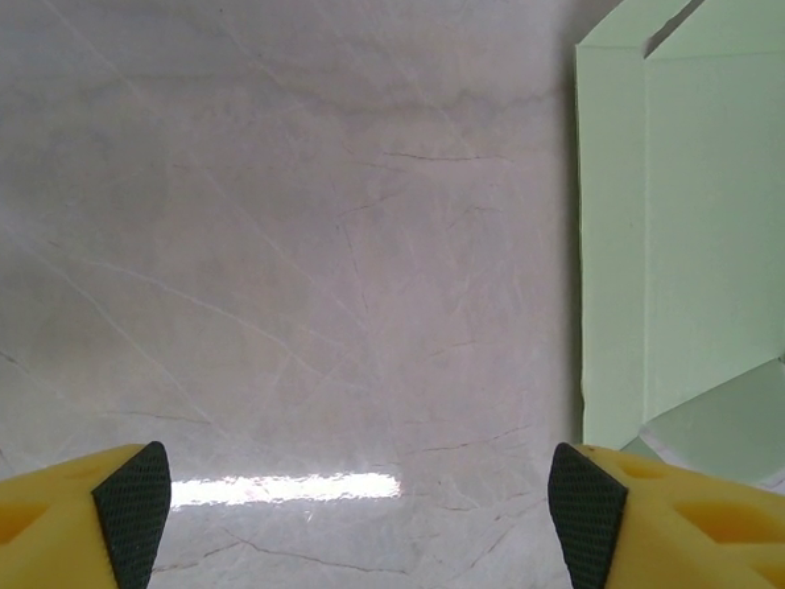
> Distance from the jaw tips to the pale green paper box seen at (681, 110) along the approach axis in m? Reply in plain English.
0.127 m or so.
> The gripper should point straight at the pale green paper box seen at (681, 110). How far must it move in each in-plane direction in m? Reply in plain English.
0.119 m to the right and 0.045 m up should do it.
